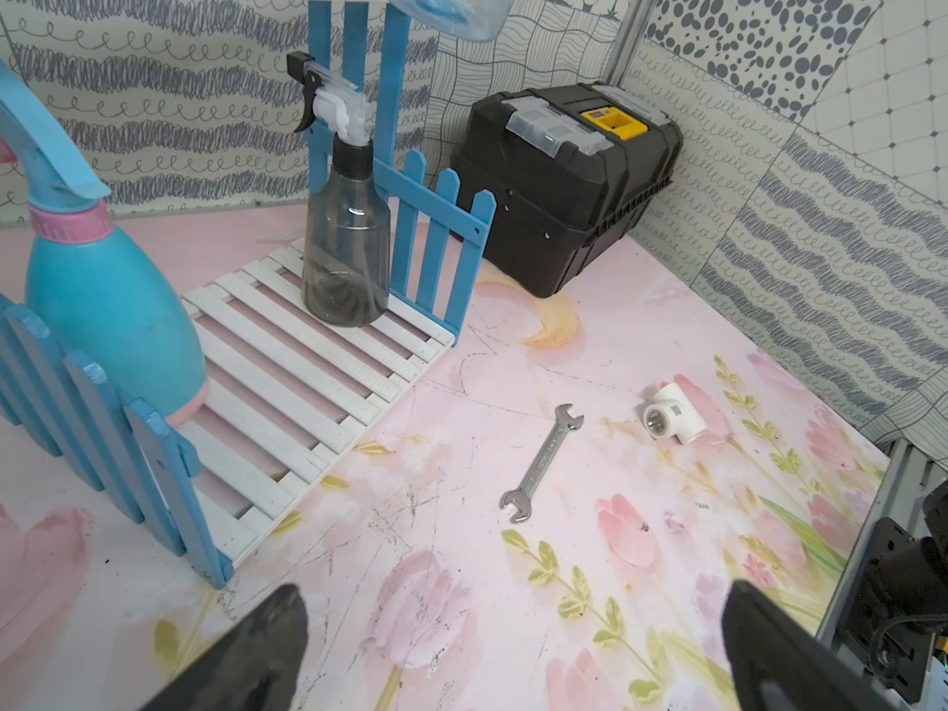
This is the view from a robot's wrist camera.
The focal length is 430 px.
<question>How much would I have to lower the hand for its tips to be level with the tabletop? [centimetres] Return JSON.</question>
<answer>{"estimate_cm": 24}</answer>
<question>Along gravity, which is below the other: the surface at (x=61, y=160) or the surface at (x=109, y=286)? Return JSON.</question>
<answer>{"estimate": "surface at (x=109, y=286)"}</answer>
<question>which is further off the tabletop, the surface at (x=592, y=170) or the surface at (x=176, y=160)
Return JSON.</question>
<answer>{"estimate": "surface at (x=592, y=170)"}</answer>
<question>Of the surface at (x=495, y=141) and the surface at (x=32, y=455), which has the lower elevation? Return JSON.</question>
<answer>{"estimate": "surface at (x=32, y=455)"}</answer>
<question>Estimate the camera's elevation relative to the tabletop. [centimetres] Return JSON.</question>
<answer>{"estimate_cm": 34}</answer>
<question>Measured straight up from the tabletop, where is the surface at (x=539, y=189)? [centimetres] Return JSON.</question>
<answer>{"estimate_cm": 13}</answer>
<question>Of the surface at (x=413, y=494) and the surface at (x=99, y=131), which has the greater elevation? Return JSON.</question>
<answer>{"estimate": "surface at (x=99, y=131)"}</answer>
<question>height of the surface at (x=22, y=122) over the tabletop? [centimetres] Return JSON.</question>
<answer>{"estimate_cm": 21}</answer>
